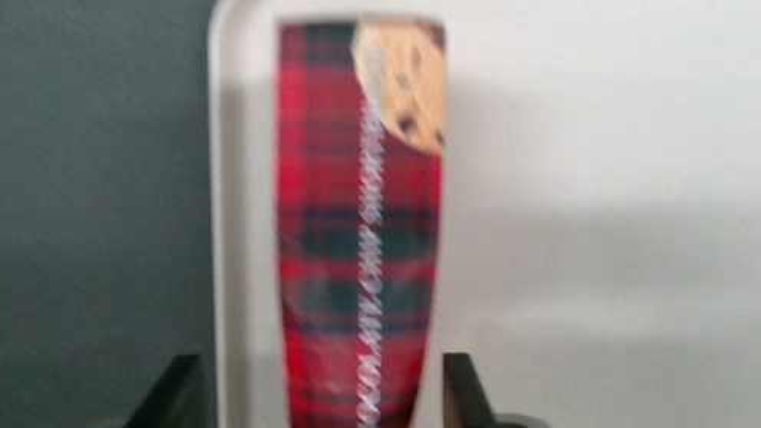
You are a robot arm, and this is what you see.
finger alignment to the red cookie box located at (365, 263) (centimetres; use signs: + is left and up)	-1.3, 3.8
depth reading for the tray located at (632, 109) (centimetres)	21.7
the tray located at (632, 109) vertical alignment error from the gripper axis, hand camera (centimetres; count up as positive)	6.8
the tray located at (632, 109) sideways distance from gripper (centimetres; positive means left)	-11.2
